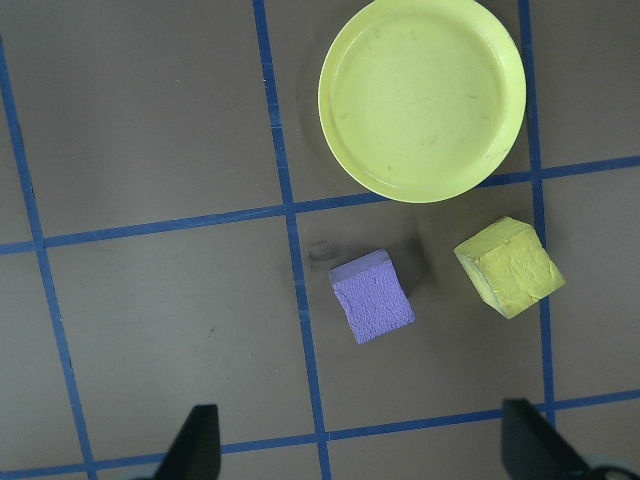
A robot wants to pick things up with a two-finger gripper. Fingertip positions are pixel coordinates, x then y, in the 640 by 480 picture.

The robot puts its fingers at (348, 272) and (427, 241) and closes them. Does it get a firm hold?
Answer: No

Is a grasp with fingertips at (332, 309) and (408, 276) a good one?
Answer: Yes

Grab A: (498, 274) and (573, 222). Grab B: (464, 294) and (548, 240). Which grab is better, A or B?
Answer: B

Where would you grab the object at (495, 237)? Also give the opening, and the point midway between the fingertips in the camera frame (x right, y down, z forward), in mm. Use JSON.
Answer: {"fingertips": [[468, 288], [543, 241]], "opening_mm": 79, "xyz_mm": [165, 24, 421]}

